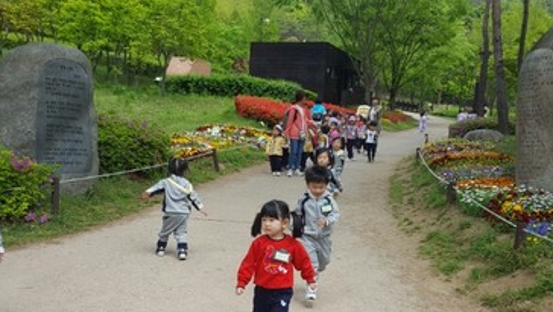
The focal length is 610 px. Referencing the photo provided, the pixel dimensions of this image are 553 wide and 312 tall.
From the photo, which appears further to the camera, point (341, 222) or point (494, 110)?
point (494, 110)

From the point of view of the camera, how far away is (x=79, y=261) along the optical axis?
7.76 metres

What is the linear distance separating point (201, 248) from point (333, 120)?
1150cm

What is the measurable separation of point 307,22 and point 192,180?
194ft

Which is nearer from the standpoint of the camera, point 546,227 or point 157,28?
point 546,227

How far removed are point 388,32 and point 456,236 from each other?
3272 cm

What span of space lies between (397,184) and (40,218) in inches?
344

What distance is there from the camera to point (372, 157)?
20.1 metres

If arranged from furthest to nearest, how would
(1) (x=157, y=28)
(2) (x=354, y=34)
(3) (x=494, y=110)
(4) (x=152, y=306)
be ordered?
(3) (x=494, y=110), (2) (x=354, y=34), (1) (x=157, y=28), (4) (x=152, y=306)

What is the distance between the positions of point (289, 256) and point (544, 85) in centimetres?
744

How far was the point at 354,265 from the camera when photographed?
8405 mm

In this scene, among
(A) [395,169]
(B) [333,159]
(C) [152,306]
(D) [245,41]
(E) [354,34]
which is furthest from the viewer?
(D) [245,41]

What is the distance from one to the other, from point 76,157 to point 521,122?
7975mm

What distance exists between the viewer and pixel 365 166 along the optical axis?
18.8 m

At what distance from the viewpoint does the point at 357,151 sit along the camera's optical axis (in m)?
22.3

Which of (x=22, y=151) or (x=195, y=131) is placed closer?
(x=22, y=151)

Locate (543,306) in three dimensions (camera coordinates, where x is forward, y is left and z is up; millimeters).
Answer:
(6351, -2811, -1585)

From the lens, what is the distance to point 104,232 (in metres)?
9.40

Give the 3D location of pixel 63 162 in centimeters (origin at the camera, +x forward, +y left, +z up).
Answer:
(1075, 372, -11)

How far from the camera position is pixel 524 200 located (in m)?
9.44

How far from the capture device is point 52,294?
6442 mm

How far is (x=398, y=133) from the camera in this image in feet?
120

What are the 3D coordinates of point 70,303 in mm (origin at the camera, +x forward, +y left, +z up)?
(6170, 2078, -1490)
